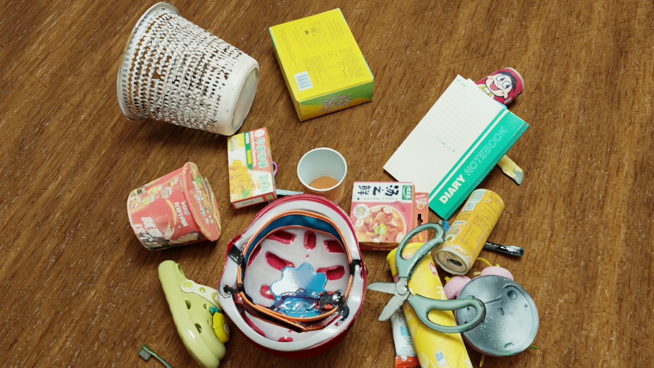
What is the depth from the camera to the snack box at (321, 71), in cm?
94.8
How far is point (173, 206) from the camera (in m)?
0.724
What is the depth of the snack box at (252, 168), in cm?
85.1
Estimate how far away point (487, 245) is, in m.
0.767
